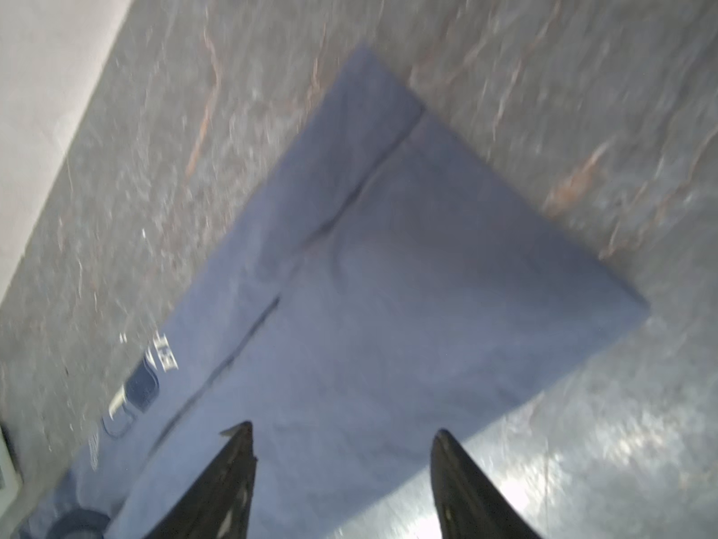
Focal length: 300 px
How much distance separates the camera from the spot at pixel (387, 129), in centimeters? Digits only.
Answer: 18.5
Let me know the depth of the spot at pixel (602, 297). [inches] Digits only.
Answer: 5.8
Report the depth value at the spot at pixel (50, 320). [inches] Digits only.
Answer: 14.3
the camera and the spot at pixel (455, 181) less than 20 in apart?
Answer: yes
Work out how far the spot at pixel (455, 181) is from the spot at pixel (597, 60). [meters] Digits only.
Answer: 0.077
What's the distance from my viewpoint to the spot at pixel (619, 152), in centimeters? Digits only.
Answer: 14.4
